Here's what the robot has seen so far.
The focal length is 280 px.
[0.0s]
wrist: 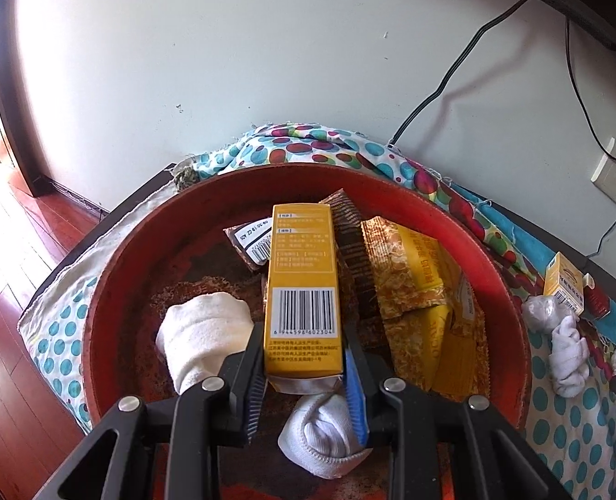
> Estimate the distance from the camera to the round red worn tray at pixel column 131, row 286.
0.19 m.
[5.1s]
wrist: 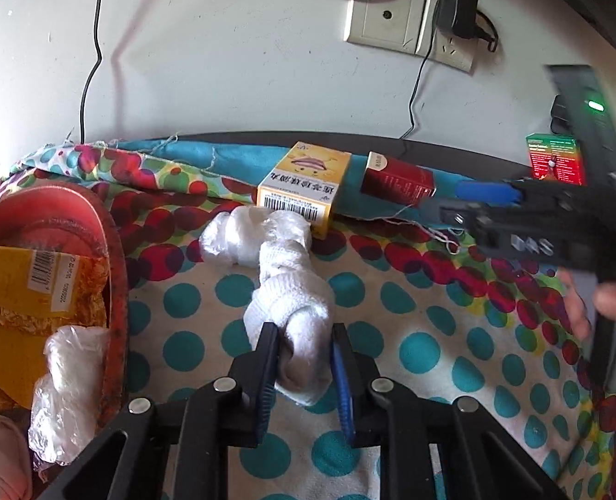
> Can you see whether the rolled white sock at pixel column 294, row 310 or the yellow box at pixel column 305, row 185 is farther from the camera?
The yellow box.
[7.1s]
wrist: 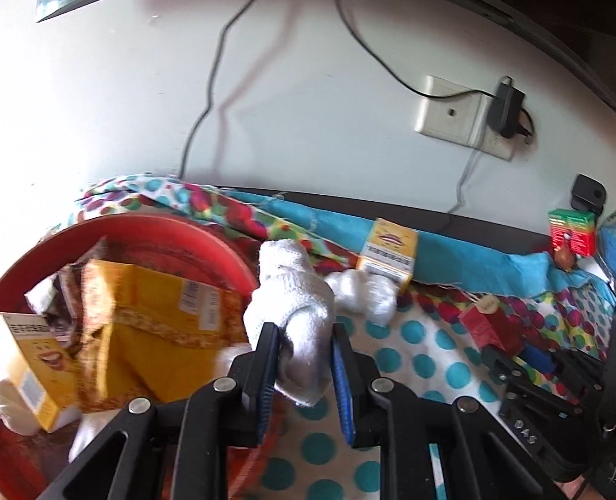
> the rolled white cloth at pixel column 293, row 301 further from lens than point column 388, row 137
No.
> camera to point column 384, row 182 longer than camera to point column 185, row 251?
Yes.
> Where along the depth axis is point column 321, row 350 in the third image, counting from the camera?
0.11 m.
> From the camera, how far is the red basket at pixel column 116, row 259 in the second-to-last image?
0.13 m.
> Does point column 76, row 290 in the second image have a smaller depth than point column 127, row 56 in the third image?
Yes.
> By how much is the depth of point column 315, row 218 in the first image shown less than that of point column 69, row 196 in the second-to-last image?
0.02 m.
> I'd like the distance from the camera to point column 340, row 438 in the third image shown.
0.17 m.
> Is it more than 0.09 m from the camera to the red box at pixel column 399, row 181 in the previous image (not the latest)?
Yes.
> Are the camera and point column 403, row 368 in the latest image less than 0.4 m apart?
Yes.
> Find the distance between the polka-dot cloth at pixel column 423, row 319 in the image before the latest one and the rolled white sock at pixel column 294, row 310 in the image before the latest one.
0.09 m.
